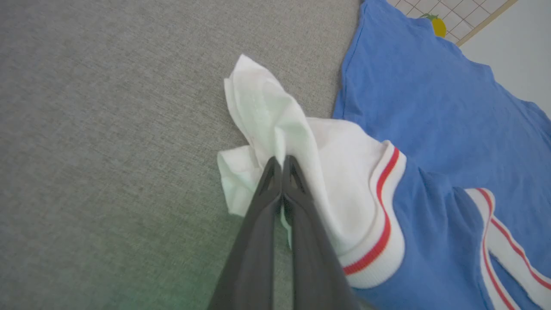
Distance (the surface at x=202, y=178, the surface at x=88, y=184): 5.0 cm
camera-to-surface at x=469, y=83 distance: 22.9 cm
more distant: the surface at x=96, y=235 or the surface at x=353, y=88: The surface at x=353, y=88
direct distance the surface at x=353, y=88–the surface at x=458, y=223: 10.9 cm
